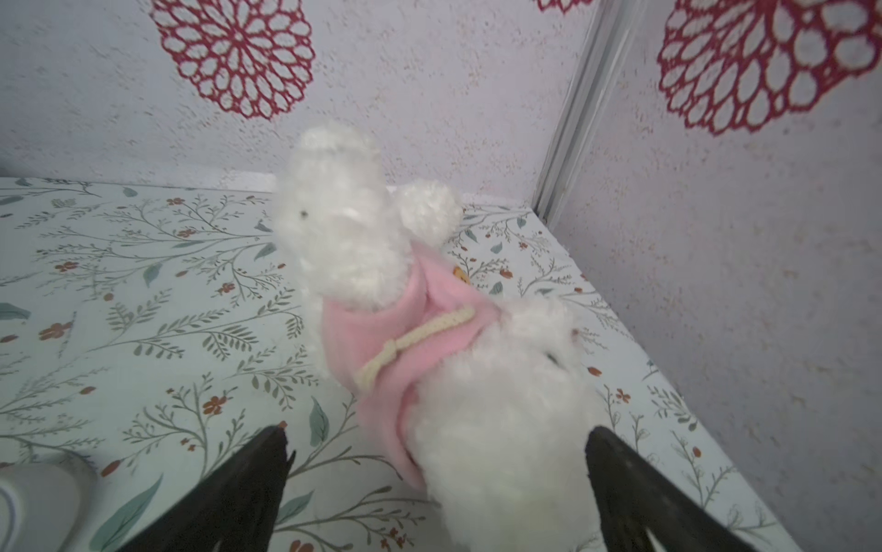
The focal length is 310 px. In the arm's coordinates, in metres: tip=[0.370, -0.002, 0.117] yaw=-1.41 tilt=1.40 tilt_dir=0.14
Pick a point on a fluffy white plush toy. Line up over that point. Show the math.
Fluffy white plush toy: pixel (479, 407)
Where the gripper would land: (432, 481)
Error right in the image ≈ 0.016 m
Error up in the image ≈ 0.018 m
Image right, in the arm's axes = (cos(yaw), sin(yaw)) = (cos(-1.41), sin(-1.41)) = (0.160, -0.987)
Image up, in the arm's axes = (-sin(yaw), cos(yaw)) = (0.987, 0.160)
Move = error right · image right + error up · image up = 0.016 · (0.160, -0.987) + 0.018 · (0.987, 0.160) = (0.020, -0.013) m
New position = tip + move = (0.370, -0.002) + (0.020, -0.013) = (0.390, -0.015) m
Length of the move = √(0.020² + (-0.013)²) = 0.024 m
Already lined up (within 0.02 m)? 0.024 ≥ 0.02, so no
